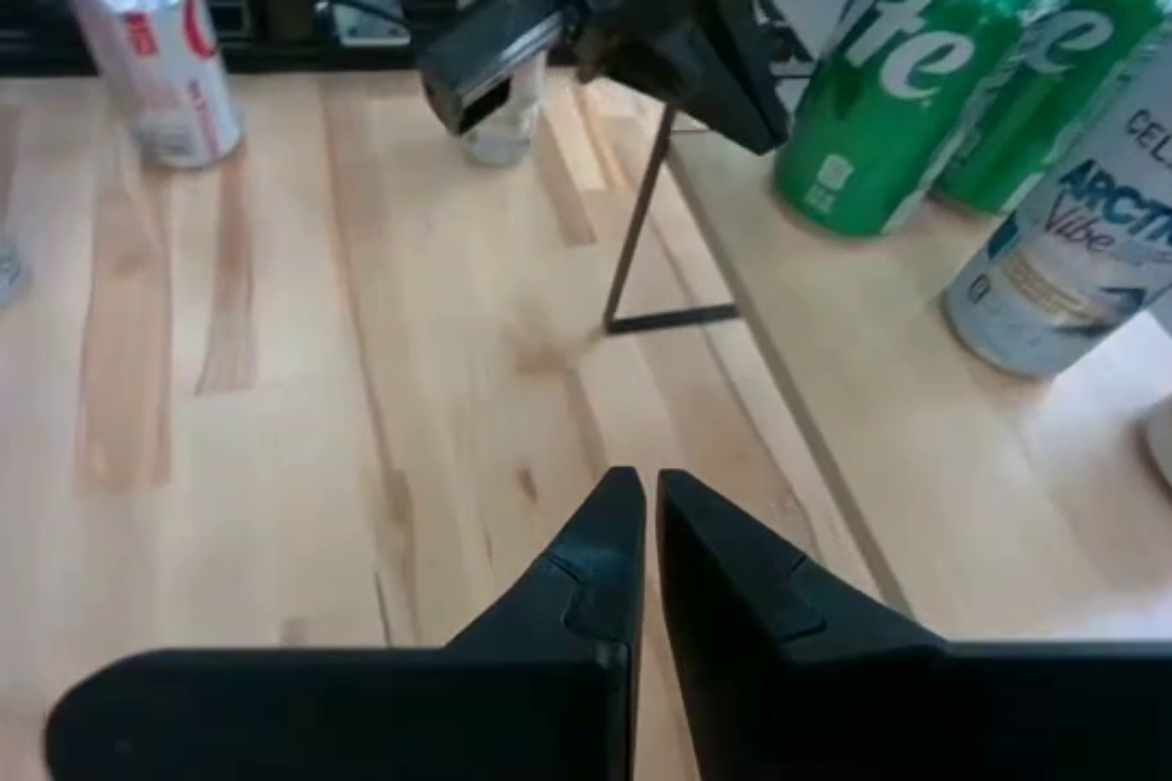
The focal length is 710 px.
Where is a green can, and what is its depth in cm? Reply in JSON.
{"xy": [916, 55], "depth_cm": 24.5}
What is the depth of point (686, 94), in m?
0.261
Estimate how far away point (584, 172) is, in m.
0.526
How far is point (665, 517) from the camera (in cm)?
9.4
